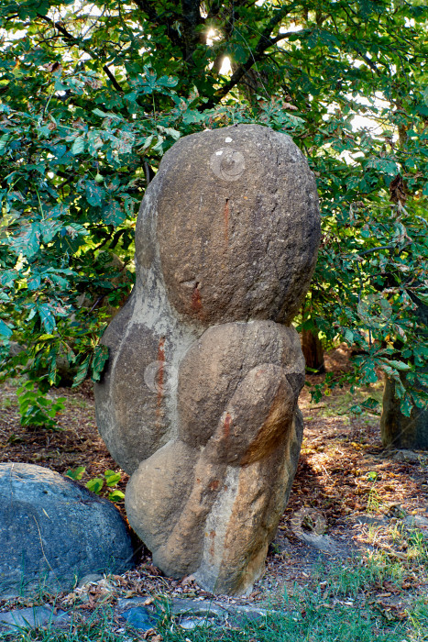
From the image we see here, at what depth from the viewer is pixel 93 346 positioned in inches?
136

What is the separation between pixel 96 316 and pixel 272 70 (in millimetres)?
2687

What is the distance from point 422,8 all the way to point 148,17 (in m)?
2.30

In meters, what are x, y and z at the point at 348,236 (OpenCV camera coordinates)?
(1.04, -0.66, 4.30)

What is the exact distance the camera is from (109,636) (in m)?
2.48

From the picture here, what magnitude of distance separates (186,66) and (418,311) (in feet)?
10.6

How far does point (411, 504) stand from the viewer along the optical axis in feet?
14.4

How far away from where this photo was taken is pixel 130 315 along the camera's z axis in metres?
3.35

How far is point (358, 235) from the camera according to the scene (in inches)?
179

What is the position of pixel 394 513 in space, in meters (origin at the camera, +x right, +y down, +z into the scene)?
(1.37, 1.45, 4.20)

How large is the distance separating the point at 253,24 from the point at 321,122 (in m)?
1.04

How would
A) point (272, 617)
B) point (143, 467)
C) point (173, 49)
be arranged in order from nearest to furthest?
1. point (272, 617)
2. point (143, 467)
3. point (173, 49)

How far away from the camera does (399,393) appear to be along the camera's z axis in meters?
3.46

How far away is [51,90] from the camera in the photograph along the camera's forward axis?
3.80m

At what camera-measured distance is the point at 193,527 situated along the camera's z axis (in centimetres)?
306

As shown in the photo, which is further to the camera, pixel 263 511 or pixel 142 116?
pixel 142 116

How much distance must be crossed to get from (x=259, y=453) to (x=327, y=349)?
25.4 feet

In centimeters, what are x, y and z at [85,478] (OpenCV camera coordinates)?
(-103, 126, 446)

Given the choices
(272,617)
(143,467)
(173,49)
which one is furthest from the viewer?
(173,49)

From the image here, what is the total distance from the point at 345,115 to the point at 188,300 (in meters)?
1.94

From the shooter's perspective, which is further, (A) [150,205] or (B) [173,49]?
(B) [173,49]

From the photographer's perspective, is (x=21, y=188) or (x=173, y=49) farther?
(x=173, y=49)

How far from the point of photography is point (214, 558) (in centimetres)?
303
